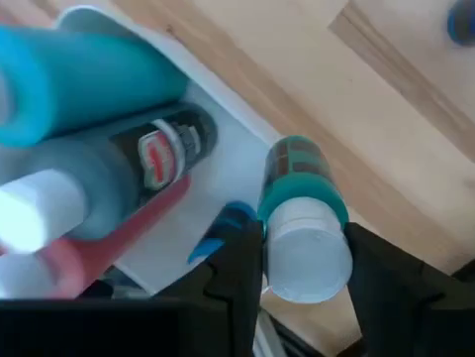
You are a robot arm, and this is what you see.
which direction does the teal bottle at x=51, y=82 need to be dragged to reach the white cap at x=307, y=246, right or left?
right

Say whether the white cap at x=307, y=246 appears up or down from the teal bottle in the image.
down

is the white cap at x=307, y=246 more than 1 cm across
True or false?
true

